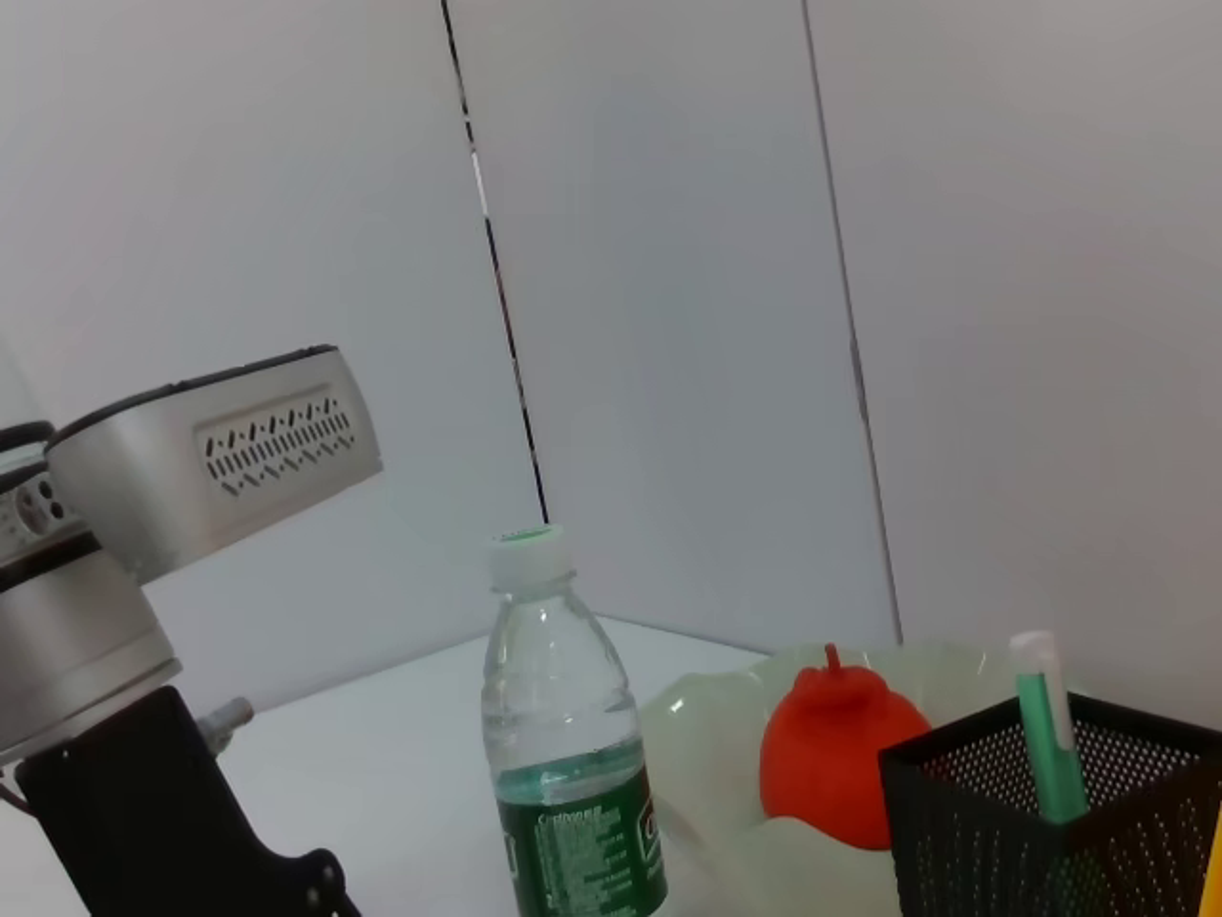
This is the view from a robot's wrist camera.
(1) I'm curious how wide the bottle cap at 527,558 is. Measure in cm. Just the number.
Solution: 2
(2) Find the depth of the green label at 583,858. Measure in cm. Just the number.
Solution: 42
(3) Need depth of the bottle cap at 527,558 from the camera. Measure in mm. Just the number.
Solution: 424
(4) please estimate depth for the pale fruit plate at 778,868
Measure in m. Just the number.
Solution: 0.44
